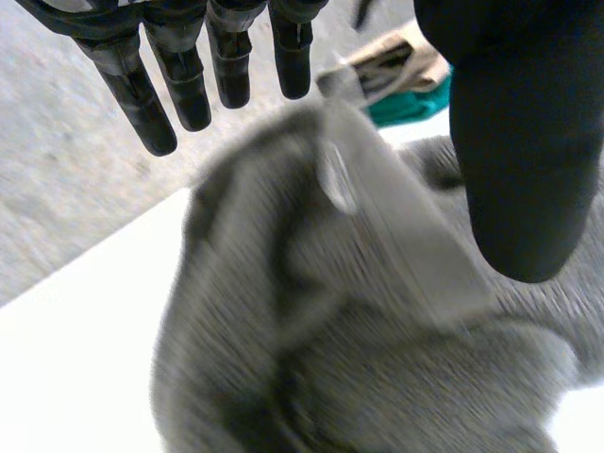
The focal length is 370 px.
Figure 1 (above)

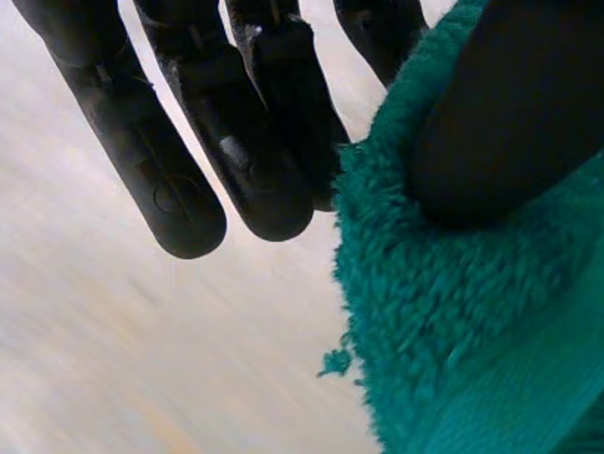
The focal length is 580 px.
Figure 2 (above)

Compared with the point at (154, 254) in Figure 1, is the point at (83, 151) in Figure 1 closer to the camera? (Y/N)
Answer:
N
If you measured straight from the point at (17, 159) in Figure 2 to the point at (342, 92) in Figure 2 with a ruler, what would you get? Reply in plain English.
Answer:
Close to 41.2 cm.
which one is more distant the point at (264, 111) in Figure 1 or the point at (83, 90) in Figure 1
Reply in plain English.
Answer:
The more distant is the point at (264, 111) in Figure 1.
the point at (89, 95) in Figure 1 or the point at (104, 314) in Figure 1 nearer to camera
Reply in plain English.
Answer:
That's the point at (104, 314) in Figure 1.
